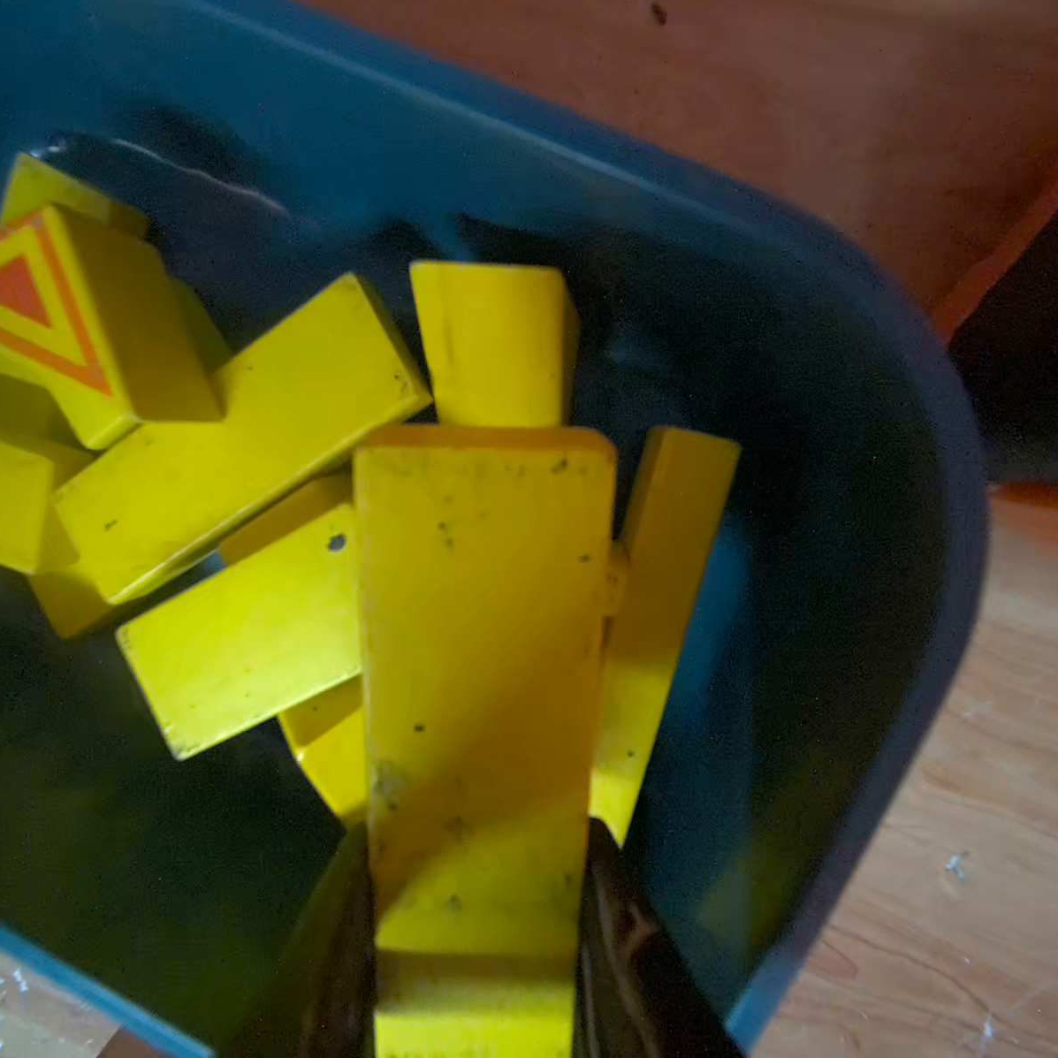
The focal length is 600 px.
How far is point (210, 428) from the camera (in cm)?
13.4
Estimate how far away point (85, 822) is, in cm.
13.8
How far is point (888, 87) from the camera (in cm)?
13.3
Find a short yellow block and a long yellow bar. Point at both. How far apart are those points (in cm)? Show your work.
Short yellow block: at (323, 378), depth ≈ 12.9 cm
Long yellow bar: at (241, 647), depth ≈ 12.4 cm
Difference across the image ≈ 5.6 cm
Depth difference = 12.9 − 12.4 = 0.5 cm
Total distance = √(difference across the image² + depth difference²) = √(5.6² + 0.5²) = 5.6 cm
